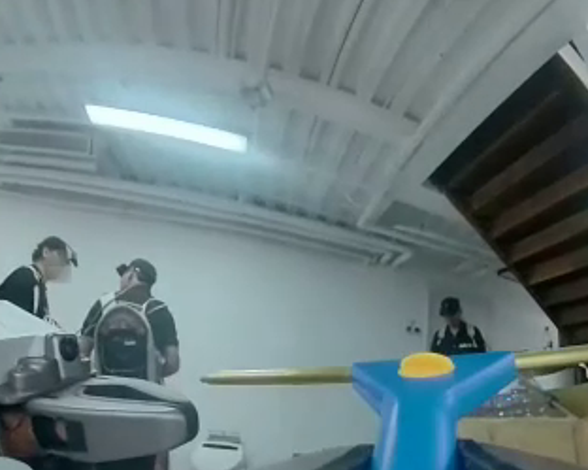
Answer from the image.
> Need depth of the spot at pixel (232,114) from the camera. Reply in plain English.
The camera is separated from the spot at pixel (232,114) by 2.29 m.
> Which of the spot at pixel (526,180) or the spot at pixel (300,304) is the shorter distance from the camera? Reply in plain English.
Of the spot at pixel (526,180) and the spot at pixel (300,304), the lower depth value goes to the spot at pixel (526,180).
> What's the range from the camera to the spot at pixel (283,363)? Reply in plain English.
The spot at pixel (283,363) has a depth from the camera of 2.76 m.
> Depth of the spot at pixel (193,102) from the viewer? Reply in plain English.
Relative to the camera, the spot at pixel (193,102) sits at a depth of 2.26 m.
> Estimate how far from the lens the spot at pixel (477,316) is. Reply in plain English.
The camera is separated from the spot at pixel (477,316) by 3.23 m.
> Camera distance of the spot at pixel (370,63)? Reply in plain English.
The estimated depth of the spot at pixel (370,63) from the camera is 1.68 m.
